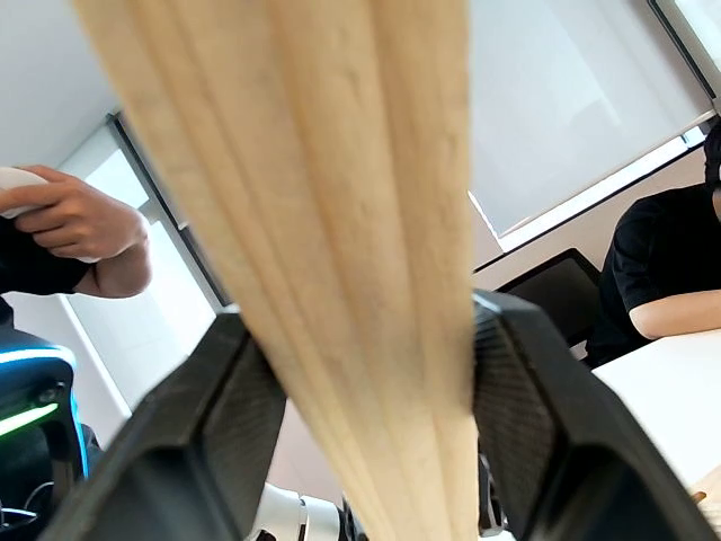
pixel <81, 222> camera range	14 inches.
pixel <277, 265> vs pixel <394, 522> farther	Pixel <394, 522>.
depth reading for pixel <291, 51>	2 inches.
